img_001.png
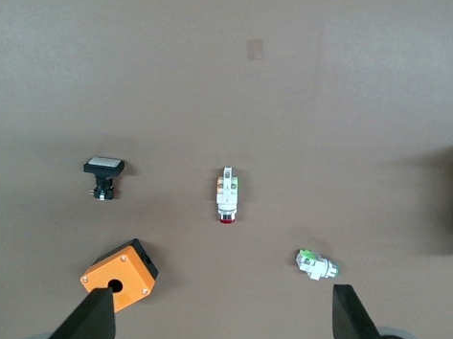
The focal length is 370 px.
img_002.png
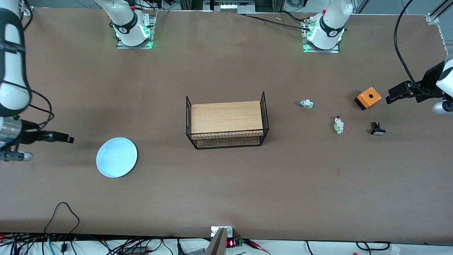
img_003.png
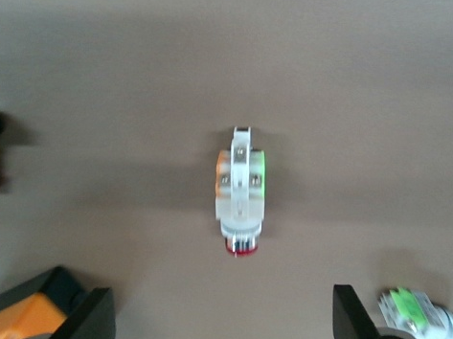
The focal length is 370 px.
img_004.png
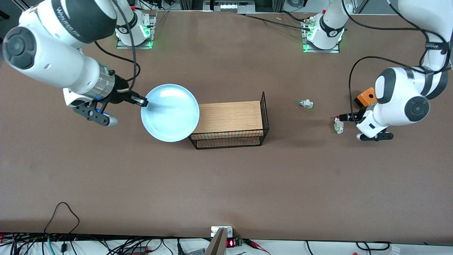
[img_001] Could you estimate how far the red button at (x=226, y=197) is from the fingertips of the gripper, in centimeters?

about 38 cm

